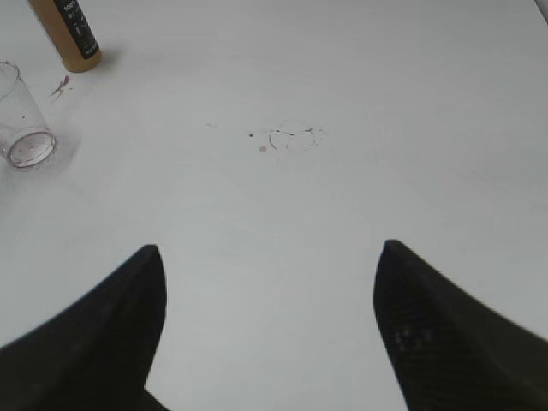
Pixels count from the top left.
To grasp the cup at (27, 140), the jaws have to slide left.
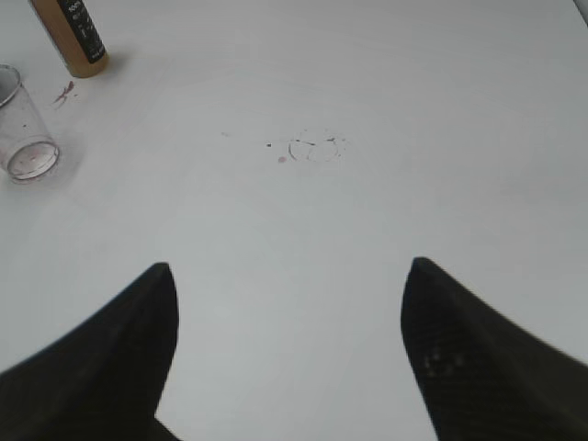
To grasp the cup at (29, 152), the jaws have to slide left.
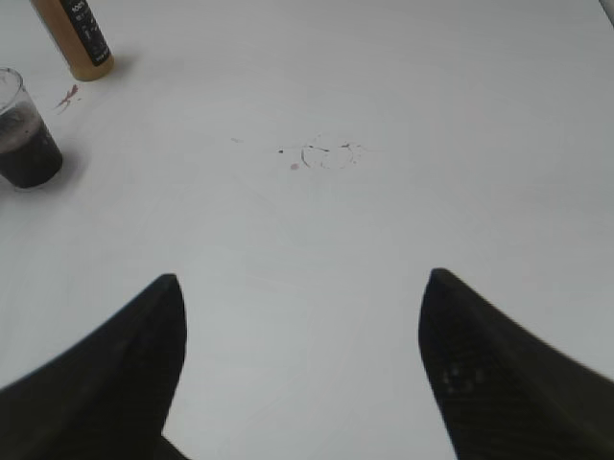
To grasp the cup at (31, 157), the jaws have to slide left.
